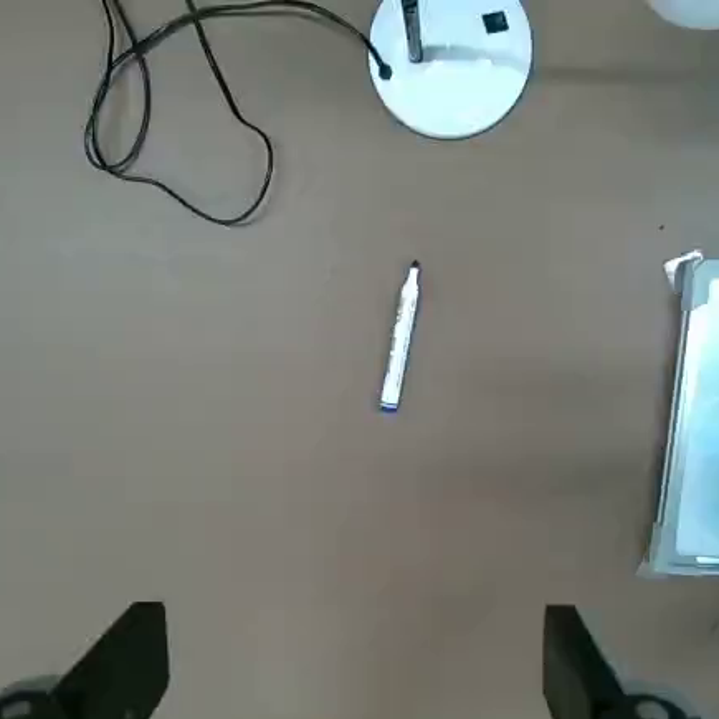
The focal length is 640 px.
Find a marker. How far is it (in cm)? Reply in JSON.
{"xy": [410, 290], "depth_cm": 57.1}
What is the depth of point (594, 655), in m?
0.12
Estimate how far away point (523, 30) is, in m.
0.54
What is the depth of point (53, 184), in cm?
55.9
